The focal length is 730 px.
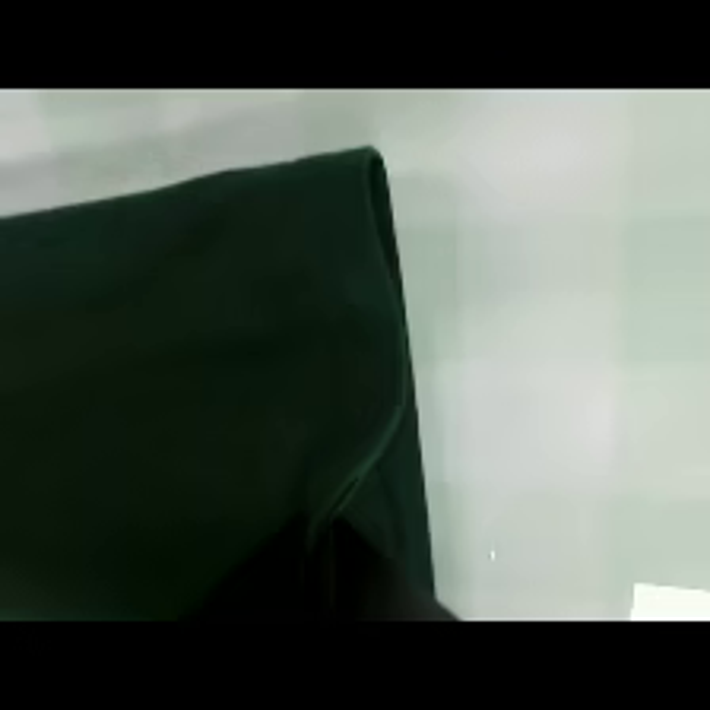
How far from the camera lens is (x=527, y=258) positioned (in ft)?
0.65

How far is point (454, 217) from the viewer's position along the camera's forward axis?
19.9 cm

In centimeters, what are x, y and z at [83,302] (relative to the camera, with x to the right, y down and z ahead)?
(-7.1, -2.9, 23.0)

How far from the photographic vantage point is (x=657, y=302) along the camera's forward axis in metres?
0.19

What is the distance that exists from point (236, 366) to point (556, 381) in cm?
9.5

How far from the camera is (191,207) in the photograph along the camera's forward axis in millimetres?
219

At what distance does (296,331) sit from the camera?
0.22m

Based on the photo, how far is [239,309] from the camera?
0.22 metres

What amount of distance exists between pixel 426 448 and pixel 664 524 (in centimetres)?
7.3

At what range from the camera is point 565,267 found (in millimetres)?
195

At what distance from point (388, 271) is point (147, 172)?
0.08m

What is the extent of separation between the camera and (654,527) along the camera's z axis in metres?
0.22

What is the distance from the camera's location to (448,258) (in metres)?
0.20

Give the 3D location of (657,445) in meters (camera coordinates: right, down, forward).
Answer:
(0.099, 0.014, 0.207)

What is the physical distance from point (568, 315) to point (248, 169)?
0.10 meters

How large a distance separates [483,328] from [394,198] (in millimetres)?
45

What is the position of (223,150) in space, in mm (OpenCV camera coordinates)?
(-24, -70, 209)

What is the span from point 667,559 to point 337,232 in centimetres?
14.0
